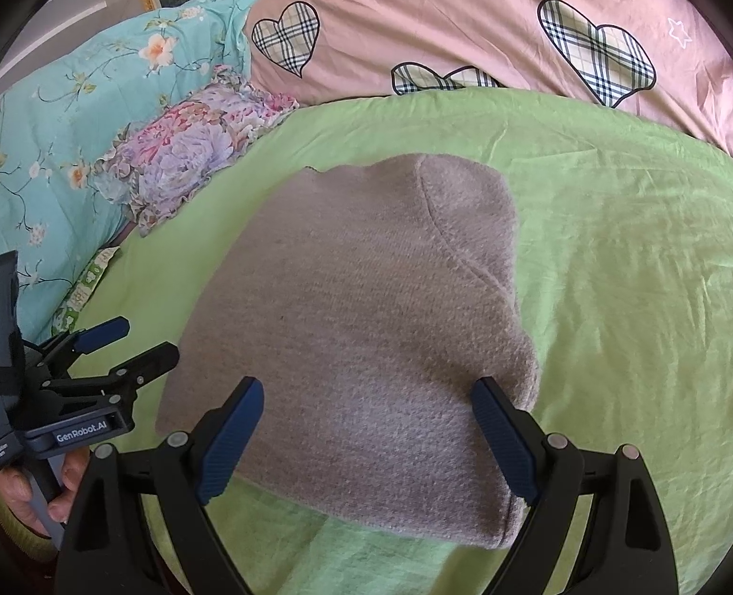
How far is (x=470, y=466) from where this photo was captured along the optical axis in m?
0.108

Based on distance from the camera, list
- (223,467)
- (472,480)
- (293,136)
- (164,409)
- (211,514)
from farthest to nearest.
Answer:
(293,136) → (164,409) → (211,514) → (472,480) → (223,467)

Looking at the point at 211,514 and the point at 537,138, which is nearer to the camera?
the point at 211,514

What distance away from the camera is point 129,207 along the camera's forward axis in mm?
446

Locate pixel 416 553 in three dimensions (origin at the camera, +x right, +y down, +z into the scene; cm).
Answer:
(2.6, 13.3, 10.8)

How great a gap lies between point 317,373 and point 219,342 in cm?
7.1

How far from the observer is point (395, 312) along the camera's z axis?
0.456ft

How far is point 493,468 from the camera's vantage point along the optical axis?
10.3 centimetres

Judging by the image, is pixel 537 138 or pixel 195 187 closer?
pixel 537 138

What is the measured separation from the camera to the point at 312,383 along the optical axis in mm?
140

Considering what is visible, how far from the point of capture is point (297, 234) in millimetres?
199

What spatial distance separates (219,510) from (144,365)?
0.344 ft

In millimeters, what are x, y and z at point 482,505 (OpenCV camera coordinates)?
(51, 91, 98)

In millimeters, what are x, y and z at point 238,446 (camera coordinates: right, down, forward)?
(-43, 50, 84)

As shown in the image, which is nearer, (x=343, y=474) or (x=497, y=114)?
(x=343, y=474)

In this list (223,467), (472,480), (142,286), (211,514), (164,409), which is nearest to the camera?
(223,467)

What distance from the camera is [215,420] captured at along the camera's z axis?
0.080 meters

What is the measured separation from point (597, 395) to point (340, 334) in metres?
0.157

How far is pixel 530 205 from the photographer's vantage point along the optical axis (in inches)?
9.67

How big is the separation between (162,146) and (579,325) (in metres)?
0.690

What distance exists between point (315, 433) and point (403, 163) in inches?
8.70

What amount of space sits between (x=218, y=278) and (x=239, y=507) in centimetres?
16.3

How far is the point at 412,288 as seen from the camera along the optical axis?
0.476 feet
